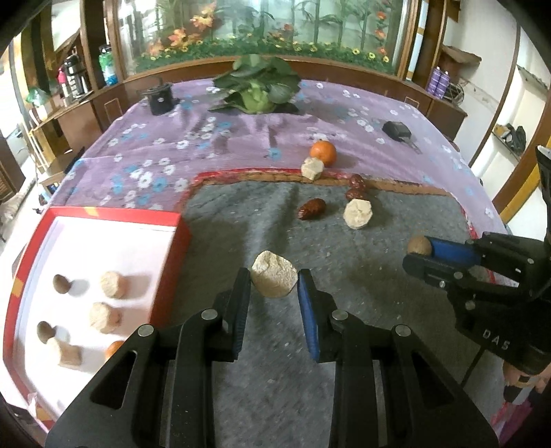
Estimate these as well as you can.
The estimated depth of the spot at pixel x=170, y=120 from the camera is 353 mm.
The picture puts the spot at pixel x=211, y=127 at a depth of 326 mm.
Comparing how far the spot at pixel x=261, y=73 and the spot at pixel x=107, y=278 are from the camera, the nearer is the spot at pixel x=107, y=278.
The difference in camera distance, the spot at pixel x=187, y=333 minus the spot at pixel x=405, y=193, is -170 mm.
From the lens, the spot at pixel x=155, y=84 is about 927 mm away.
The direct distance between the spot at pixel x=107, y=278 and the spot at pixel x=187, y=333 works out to 133 mm.
